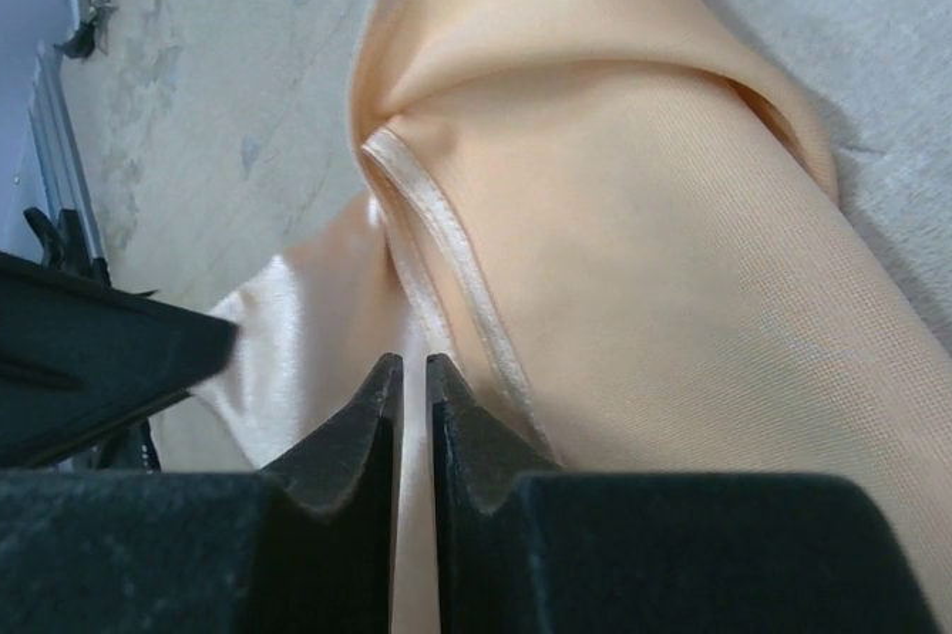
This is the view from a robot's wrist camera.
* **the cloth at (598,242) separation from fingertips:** 5 cm
